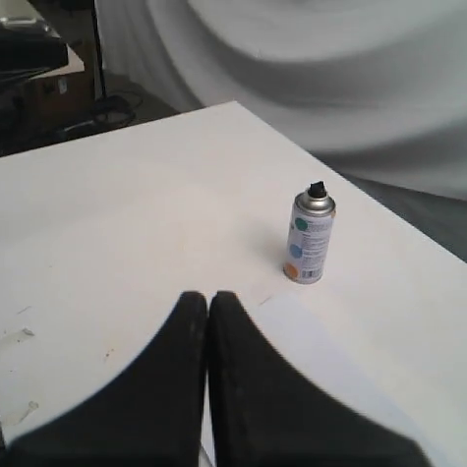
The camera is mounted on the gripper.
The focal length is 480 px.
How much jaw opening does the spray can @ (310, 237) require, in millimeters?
57 mm

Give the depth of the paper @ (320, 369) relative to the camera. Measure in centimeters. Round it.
63 cm

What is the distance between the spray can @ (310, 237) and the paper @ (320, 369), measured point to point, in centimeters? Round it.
18 cm

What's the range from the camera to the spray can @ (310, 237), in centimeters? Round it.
69 cm

